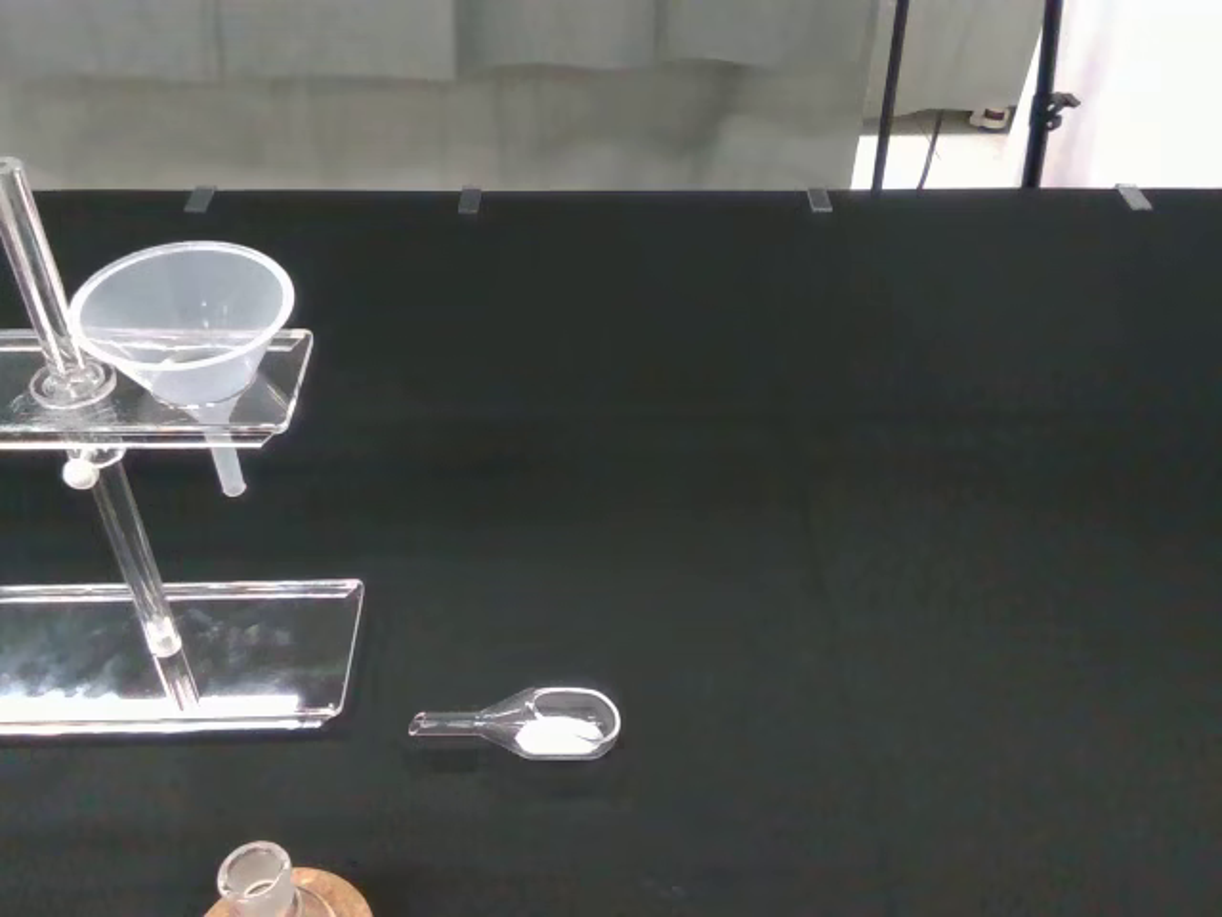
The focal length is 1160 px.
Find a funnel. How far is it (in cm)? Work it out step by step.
Position in the image: (184, 316)
Edge pixels: (136, 380), (223, 243)
Size in pixels = √((223 - 136)² + (380 - 243)²) = 162 px
Physical size ≈ 7.1 cm
Distance from the camera = focal length × physical size / size in pixels = 1160 × 7.1 / 162 = 50.8 cm
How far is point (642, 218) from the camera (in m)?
1.015
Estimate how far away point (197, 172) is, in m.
1.419
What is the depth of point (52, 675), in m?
0.621
